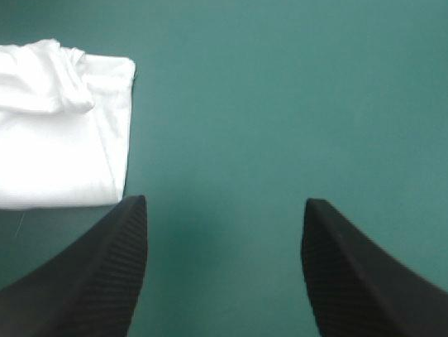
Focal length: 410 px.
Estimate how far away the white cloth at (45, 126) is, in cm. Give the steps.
Actual size ~ 13.1 cm
Endpoints: (45, 40), (45, 206)
Size in pixels = 206 - 40 = 166 px
Distance = focal length * actual size / size in pixels = 410 * 13.1 / 166 = 32.4 cm
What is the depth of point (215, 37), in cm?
35.0
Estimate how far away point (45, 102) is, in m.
0.324
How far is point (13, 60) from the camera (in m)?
0.326
